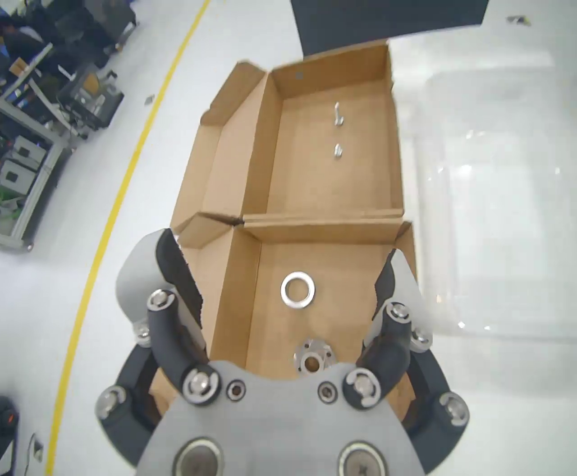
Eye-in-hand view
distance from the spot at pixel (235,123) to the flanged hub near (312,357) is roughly 18.8 inches
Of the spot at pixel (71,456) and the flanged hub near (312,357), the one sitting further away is the spot at pixel (71,456).
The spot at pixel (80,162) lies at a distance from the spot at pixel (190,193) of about 98.1 inches.
